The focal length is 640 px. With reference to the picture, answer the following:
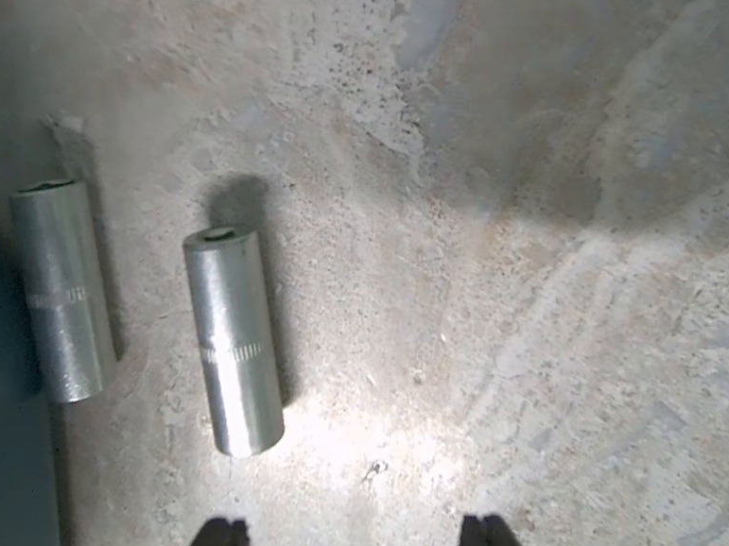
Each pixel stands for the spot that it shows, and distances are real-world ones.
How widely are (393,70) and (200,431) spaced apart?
96 mm

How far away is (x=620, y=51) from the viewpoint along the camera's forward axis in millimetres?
129

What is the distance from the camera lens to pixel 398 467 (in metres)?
0.162

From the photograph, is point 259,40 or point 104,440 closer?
point 259,40

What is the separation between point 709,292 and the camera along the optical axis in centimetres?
14.2

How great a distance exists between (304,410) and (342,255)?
3.8cm

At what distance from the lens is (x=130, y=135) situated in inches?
5.59

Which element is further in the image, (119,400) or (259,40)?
(119,400)

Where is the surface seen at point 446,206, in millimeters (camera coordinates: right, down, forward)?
(18, -14, 141)

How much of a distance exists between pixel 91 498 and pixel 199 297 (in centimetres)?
7.2

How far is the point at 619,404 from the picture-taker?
0.499 feet

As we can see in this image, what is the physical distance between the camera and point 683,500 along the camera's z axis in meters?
0.158

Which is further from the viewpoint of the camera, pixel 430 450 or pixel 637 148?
pixel 430 450

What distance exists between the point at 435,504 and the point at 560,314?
0.054 meters

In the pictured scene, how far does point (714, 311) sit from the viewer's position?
0.143 metres

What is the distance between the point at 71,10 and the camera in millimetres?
134

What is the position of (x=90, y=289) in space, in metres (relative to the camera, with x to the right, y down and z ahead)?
(-0.063, 0.003, 0.144)

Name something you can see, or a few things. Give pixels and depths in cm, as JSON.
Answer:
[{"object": "bench socket", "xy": [64, 301], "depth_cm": 14.1}]
